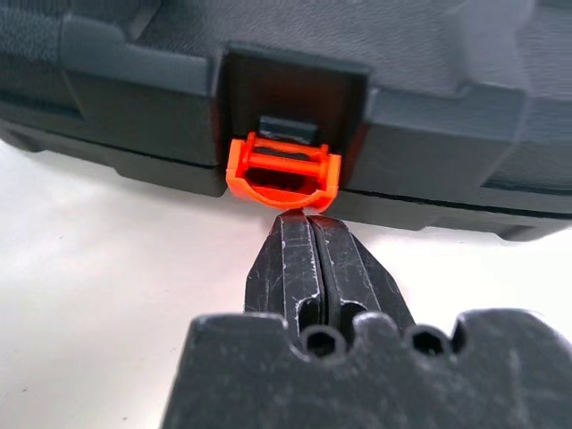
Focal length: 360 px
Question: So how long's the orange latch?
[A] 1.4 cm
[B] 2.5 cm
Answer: B

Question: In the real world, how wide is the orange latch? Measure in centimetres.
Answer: 1.5 cm.

